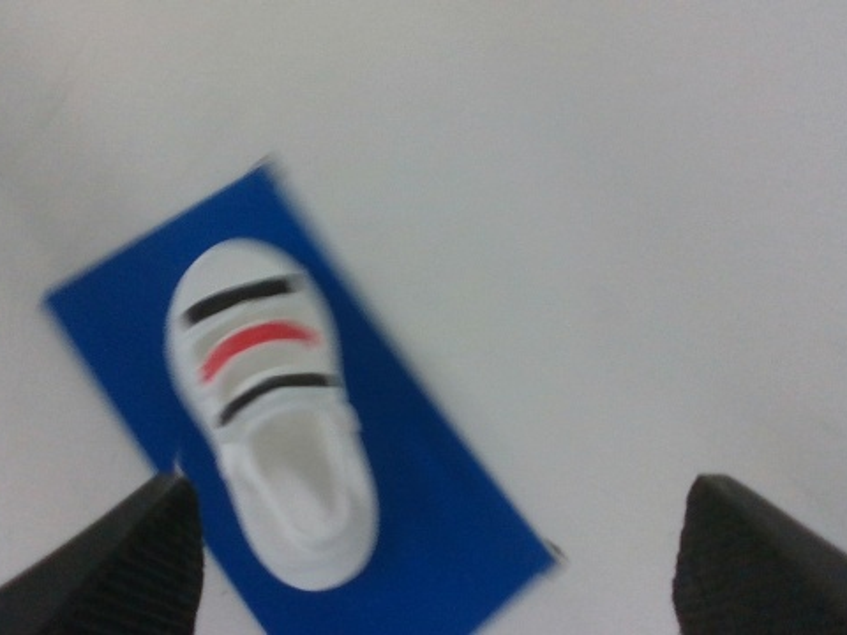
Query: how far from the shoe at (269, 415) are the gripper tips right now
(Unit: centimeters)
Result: The gap between the jaw tips and the shoe at (269, 415) is about 13.4 cm.
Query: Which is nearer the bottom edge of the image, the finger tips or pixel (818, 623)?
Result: Pixel (818, 623) is nearer the bottom of the image than the finger tips.
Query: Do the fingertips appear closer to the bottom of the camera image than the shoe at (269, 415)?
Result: Yes.
